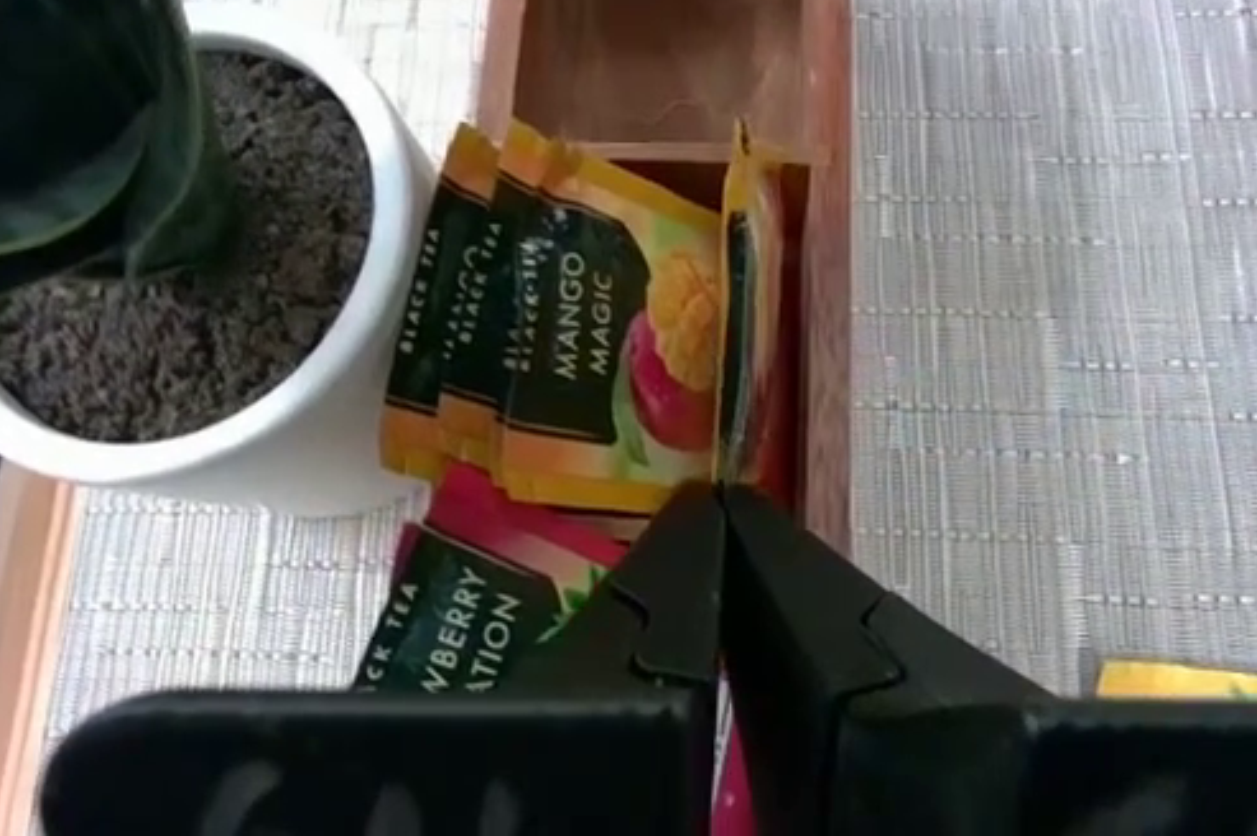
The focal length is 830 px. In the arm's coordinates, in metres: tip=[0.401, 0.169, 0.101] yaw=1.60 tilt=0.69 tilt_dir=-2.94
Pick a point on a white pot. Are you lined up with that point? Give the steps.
White pot: pixel (217, 302)
Where the gripper would land if it went straight down: (756, 588)
Error right in the picture ≈ -0.092 m
Error up in the picture ≈ 0.045 m
Picture right, in the arm's axes = (cos(yaw), sin(yaw)) = (cos(1.60), sin(1.60)) = (-0.029, 1.000)
Picture up, in the arm's axes = (-sin(yaw), cos(yaw)) = (-1.000, -0.029)
Move = error right × picture right + error up × picture up = -0.092 × (-0.029, 1.000) + 0.045 × (-1.000, -0.029) = (-0.042, -0.093) m
Target = tip + move = (0.401, 0.169) + (-0.042, -0.093) = (0.359, 0.076) m
Length of the move = √((-0.042)² + (-0.093)²) = 0.102 m
Lined up (within 0.02 m)? 0.102 ≥ 0.02, so no
